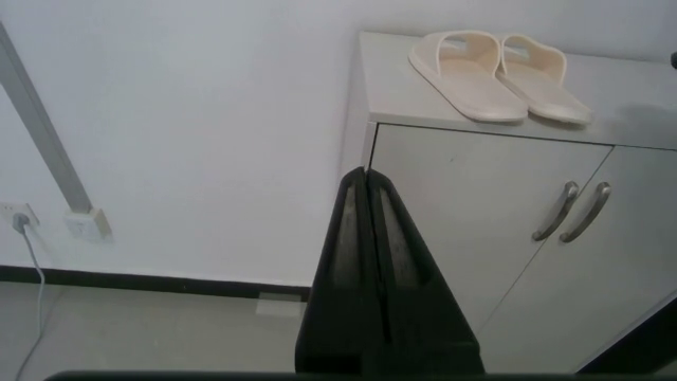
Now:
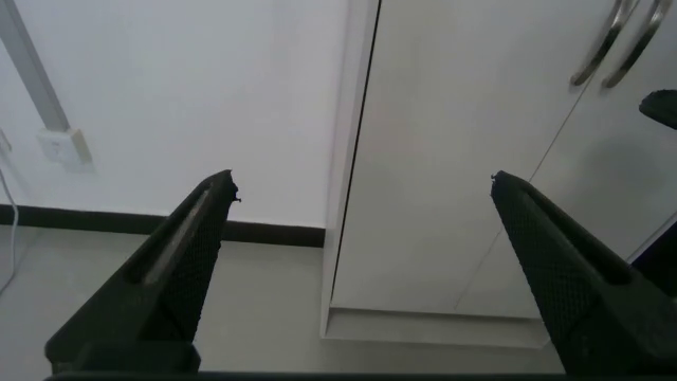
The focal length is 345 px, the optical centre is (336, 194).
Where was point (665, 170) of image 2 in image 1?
[620, 290]
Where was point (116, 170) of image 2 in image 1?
[133, 241]
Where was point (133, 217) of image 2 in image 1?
[149, 277]
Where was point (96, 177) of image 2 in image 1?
[115, 246]
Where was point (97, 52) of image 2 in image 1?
[117, 152]
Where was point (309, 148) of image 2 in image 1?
[310, 224]
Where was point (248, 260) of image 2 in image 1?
[254, 315]
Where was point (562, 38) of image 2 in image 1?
[524, 212]
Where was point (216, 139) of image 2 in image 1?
[224, 217]
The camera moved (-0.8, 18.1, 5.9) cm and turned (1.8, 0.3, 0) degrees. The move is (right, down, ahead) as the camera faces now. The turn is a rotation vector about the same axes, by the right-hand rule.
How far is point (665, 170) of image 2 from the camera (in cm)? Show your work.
Same point in image 1: (620, 290)
Lens distortion: small
Corrected for the turn = (620, 290) rotated by (-1.8, -0.3, 0) degrees = (620, 301)
Parallax in y = 301 − 170 = 131 px
Pixels from centre = 301 − 194 = 107 px
Depth = (focal length × move down − pixels from centre × move ahead) ÷ parallax = (345 × 18.1 − 107 × 5.9) ÷ 131 = (6244.5 − 631.3) ÷ 131 = 5613.2 ÷ 131 = 42.8 cm
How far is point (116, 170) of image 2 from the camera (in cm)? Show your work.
Same point in image 1: (133, 241)
Lens distortion: small
Corrected for the turn = (133, 241) rotated by (-1.8, -0.3, 0) degrees = (130, 252)
Parallax in y = 252 − 170 = 82 px
Pixels from centre = 252 − 194 = 58 px
Depth = (focal length × move down − pixels from centre × move ahead) ÷ parallax = (345 × 18.1 − 58 × 5.9) ÷ 82 = (6244.5 − 342.2) ÷ 82 = 5902.3 ÷ 82 = 72.0 cm
